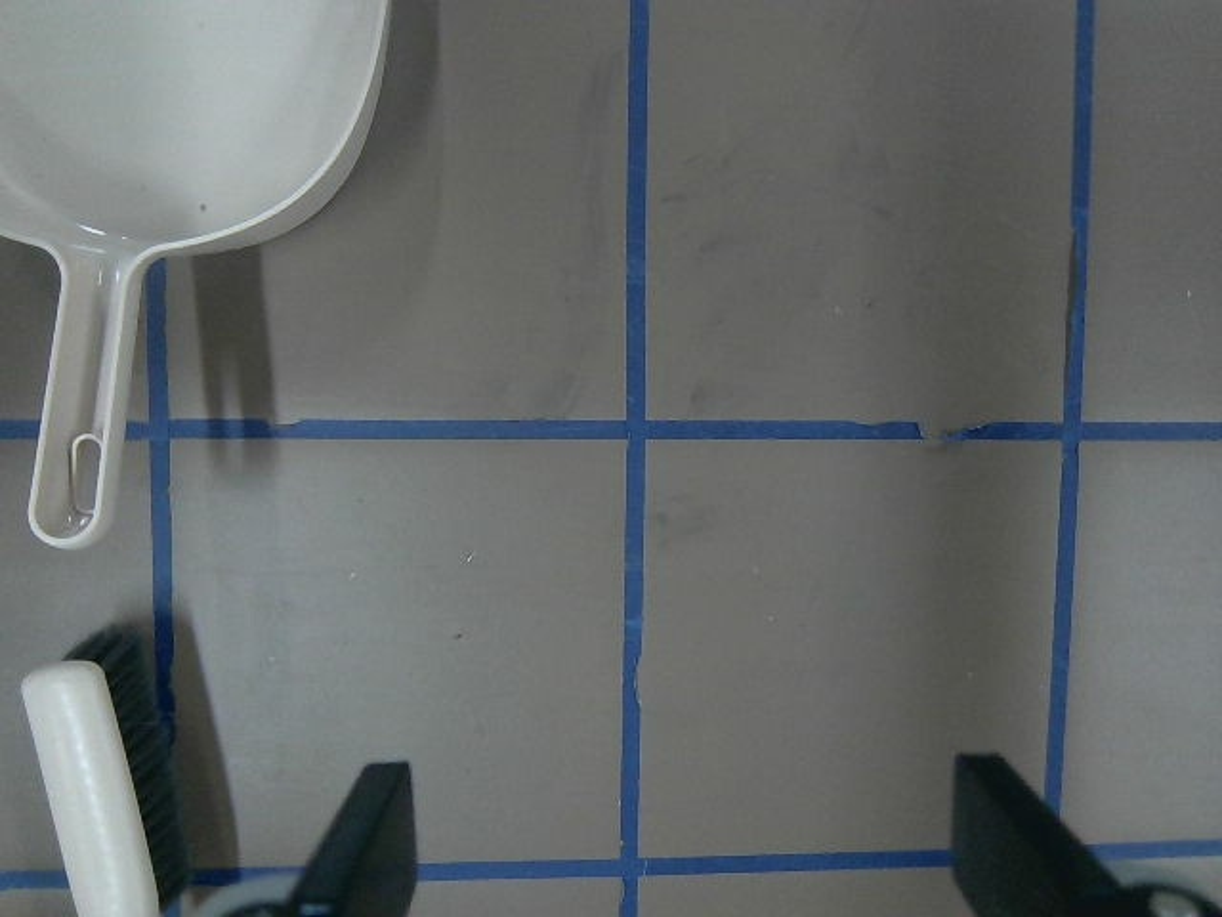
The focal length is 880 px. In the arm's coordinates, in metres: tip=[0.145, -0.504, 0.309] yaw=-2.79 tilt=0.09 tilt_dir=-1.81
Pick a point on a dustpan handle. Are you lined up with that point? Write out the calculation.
Dustpan handle: at (79, 459)
Spot straight below the gripper: (611, 559)
Error right in the picture ≈ -0.232 m
Error up in the picture ≈ 0.059 m
Picture right, in the arm's axes = (cos(yaw), sin(yaw)) = (cos(-2.79), sin(-2.79)) = (-0.939, -0.344)
Picture up, in the arm's axes = (-sin(yaw), cos(yaw)) = (0.344, -0.939)
Move = error right * picture right + error up * picture up = -0.232 * (-0.939, -0.344) + 0.059 * (0.344, -0.939) = (0.238, 0.024) m
Target = tip + move = (0.145, -0.504) + (0.238, 0.024) = (0.383, -0.480) m
Length of the move = sqrt(0.238^2 + 0.024^2) = 0.239 m
Lined up (within 0.02 m)? 0.239 >= 0.02, so no
